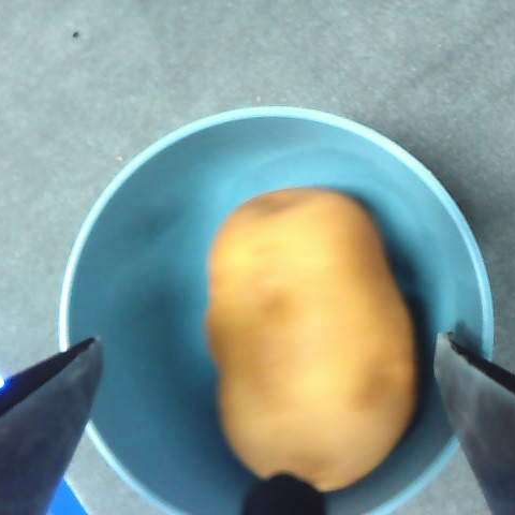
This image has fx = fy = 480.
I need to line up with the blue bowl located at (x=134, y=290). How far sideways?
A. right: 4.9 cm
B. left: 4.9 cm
B.
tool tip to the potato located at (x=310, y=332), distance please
1.1 cm.
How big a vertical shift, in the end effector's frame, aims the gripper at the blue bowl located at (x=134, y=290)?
Up: 0.1 cm.
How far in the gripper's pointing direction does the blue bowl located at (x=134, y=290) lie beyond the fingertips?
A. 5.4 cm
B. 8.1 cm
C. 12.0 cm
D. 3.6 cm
D.
